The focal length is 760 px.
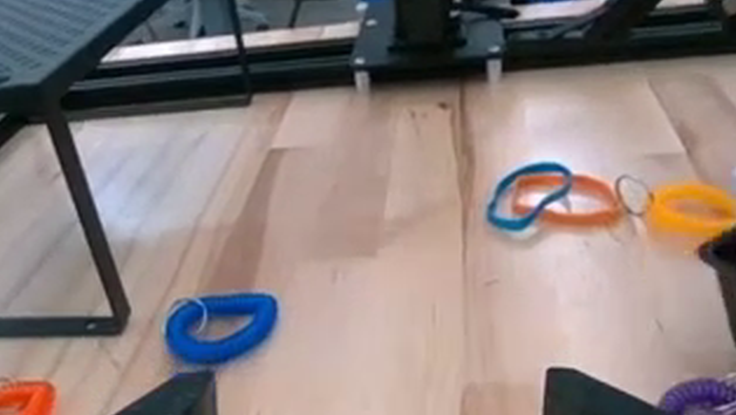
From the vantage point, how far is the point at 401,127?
57.2 cm

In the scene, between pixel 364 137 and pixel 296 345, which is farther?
pixel 364 137

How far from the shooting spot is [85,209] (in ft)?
1.155

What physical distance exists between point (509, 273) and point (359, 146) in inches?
7.54

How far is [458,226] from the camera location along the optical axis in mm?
441

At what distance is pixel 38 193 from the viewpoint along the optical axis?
0.550 meters

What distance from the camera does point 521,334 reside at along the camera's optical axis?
13.87 inches

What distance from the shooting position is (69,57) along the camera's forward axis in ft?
1.130

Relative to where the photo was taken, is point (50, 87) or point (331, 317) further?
point (331, 317)

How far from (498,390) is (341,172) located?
236mm

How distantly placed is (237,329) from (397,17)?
36.1 cm

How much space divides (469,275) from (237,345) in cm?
12.5

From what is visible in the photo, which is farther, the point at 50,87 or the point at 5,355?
the point at 5,355

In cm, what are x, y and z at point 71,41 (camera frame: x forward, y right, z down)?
(36.7, -14.4, -8.0)

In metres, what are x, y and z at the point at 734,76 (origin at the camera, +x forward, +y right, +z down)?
(0.584, 0.267, -0.095)

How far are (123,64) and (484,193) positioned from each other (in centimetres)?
42.2

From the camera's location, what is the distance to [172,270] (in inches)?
17.12

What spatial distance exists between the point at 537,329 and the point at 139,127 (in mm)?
414

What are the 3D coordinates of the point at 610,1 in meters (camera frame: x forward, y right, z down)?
(0.639, 0.193, -0.164)

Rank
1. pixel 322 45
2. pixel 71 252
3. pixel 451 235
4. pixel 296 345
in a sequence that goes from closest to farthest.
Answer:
pixel 296 345 < pixel 451 235 < pixel 71 252 < pixel 322 45

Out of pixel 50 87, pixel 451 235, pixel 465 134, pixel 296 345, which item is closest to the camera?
pixel 50 87

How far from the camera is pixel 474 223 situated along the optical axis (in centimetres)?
44.2

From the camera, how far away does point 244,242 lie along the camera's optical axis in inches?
17.82
